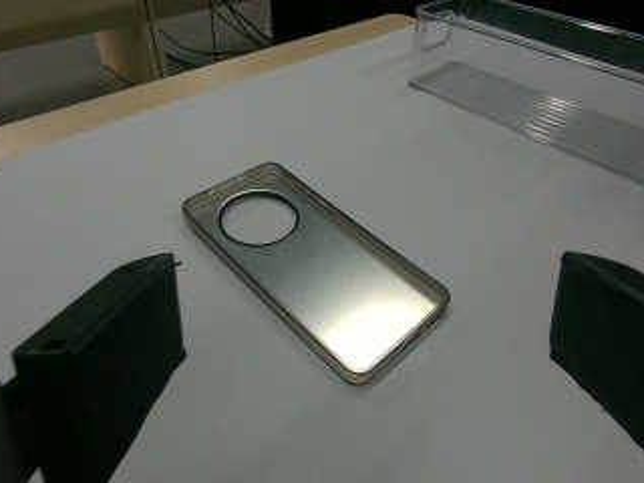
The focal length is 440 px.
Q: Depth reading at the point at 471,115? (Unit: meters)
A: ~0.409 metres
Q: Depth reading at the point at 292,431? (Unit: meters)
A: ~0.195 metres
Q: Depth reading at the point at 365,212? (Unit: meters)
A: ~0.304 metres
